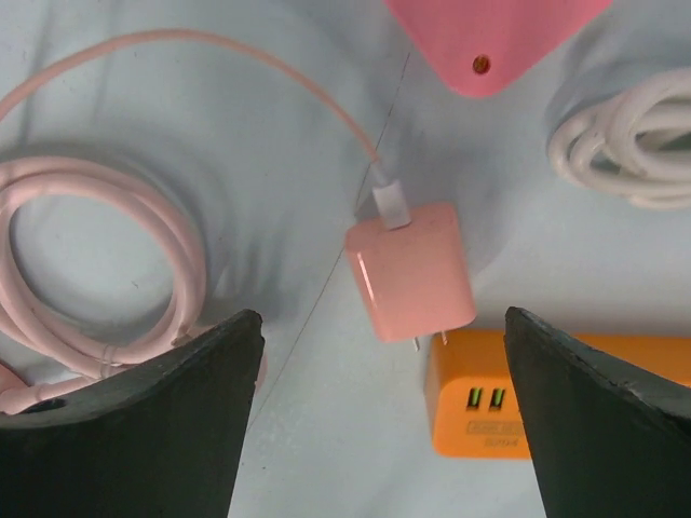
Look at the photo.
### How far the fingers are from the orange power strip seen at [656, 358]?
approximately 0.136m

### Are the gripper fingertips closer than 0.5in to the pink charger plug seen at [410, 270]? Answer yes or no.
no

